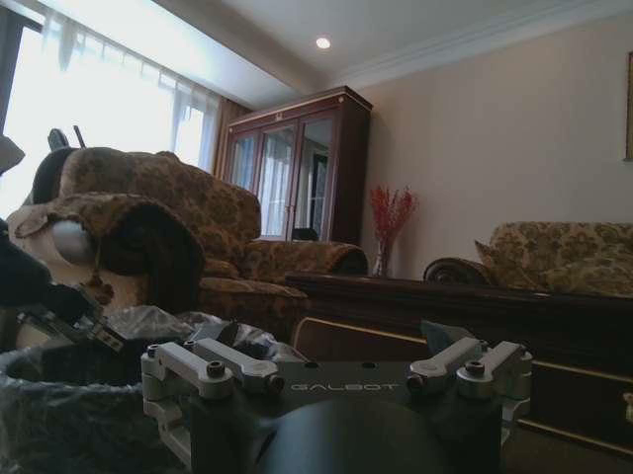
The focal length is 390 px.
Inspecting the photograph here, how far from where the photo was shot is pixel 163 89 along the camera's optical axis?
137.87 inches

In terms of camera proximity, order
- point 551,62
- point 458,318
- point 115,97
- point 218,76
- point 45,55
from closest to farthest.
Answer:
point 458,318 → point 551,62 → point 45,55 → point 115,97 → point 218,76

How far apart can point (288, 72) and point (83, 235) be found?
3.086 metres

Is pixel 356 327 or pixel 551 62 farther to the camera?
pixel 551 62

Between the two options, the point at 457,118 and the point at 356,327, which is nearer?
the point at 356,327

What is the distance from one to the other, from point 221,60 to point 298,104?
0.751m

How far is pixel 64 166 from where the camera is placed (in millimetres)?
1481

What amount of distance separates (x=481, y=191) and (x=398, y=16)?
142.4 cm

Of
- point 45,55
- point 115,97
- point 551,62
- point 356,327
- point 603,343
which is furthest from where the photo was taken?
point 115,97

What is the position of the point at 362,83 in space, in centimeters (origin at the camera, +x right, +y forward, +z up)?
(46.2, 346.8, 140.7)

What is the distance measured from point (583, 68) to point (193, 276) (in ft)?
8.626

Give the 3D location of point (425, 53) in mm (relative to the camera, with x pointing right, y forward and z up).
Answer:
(922, 3086, 1496)

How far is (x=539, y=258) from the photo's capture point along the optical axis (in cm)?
207.4

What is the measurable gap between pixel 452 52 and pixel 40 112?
3.112 m

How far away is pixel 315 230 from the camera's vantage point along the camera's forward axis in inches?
125.77

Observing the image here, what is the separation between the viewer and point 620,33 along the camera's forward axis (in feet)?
7.382

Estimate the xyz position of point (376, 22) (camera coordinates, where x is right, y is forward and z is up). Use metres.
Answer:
(0.495, 2.913, 1.653)

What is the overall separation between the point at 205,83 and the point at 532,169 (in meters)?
2.962

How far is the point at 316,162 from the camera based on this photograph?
3.266 m

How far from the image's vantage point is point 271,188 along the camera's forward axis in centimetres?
356.4

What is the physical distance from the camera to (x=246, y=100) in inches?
157.57

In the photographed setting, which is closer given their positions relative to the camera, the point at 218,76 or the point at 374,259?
the point at 374,259

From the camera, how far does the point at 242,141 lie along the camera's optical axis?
3.886 metres
